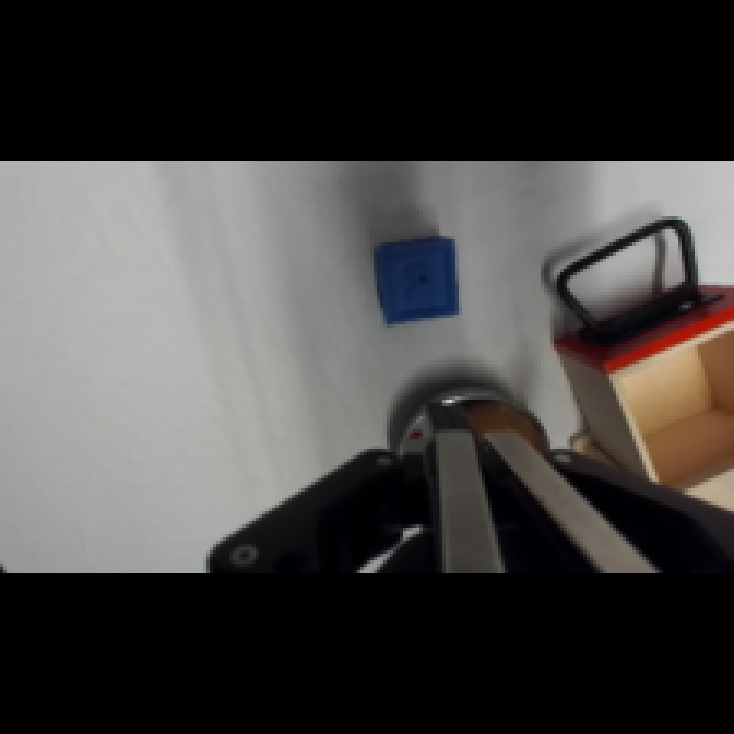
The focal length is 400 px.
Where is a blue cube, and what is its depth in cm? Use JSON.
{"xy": [417, 280], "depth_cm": 28.6}
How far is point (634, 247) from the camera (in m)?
0.328
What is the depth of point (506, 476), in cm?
10.1
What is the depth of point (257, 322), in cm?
34.3
